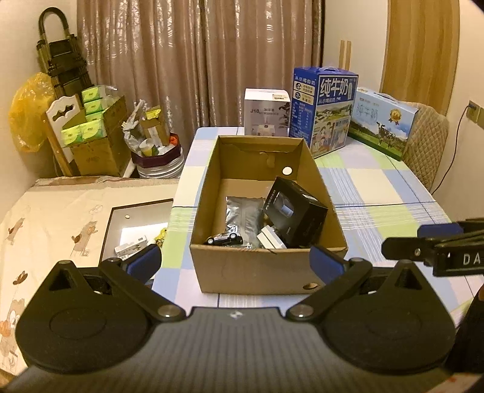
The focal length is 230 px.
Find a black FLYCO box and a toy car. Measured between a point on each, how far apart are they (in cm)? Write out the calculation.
Black FLYCO box: pixel (295, 212), depth ≈ 36.8 cm
Toy car: pixel (227, 238), depth ≈ 37.0 cm
Offset across the image ≈ 12.1 cm
Depth offset = 37.0 - 36.8 = 0.2 cm
Distance = √(offset across the image² + depth offset²) = √(12.1² + 0.2²) = 12.1 cm
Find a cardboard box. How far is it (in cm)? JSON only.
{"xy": [323, 93], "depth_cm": 55.0}
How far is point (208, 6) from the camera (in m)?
1.139
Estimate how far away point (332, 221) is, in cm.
33.0
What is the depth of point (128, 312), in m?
0.055
